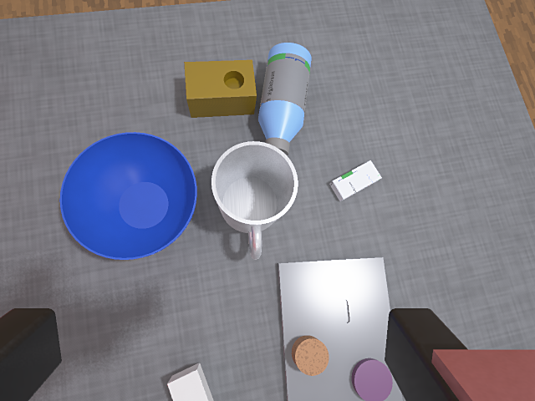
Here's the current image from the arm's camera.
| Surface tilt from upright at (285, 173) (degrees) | 3 |
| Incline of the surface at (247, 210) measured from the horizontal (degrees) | 0 |
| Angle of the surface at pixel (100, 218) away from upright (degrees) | 44 |
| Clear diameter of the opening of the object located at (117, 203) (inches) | 5.2 |
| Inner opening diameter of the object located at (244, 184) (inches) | 3.0 |
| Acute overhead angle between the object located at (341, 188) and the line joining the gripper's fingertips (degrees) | 30 |
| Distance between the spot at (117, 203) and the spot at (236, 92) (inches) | 7.6 |
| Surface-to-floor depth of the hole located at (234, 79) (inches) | 0.6 |
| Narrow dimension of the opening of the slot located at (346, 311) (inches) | 0.3 |
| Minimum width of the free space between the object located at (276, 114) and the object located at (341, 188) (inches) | 2.6 |
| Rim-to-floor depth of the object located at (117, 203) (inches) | 2.2 |
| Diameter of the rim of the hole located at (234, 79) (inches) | 1.0 |
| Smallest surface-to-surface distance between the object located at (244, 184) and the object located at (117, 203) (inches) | 0.8 |
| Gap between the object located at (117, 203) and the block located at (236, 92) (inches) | 2.4 |
